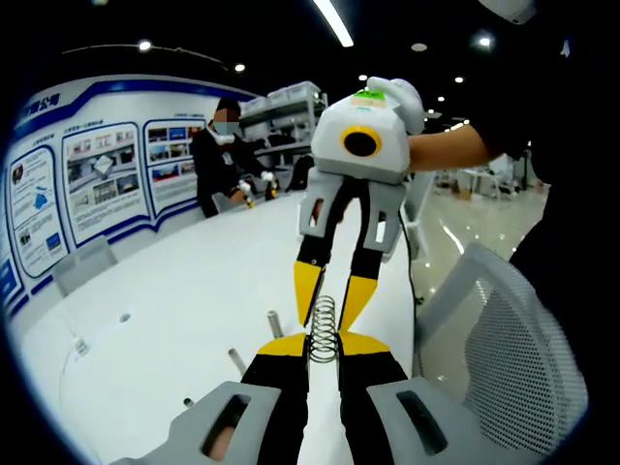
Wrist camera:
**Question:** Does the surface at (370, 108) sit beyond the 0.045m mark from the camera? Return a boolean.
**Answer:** True

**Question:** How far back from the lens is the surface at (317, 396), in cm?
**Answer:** 19.9cm.

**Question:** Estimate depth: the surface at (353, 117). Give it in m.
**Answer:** 0.114m.

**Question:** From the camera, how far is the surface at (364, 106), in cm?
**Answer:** 11.3cm.

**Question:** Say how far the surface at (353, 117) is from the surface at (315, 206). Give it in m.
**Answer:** 0.078m.

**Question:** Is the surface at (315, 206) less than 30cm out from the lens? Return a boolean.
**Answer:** True

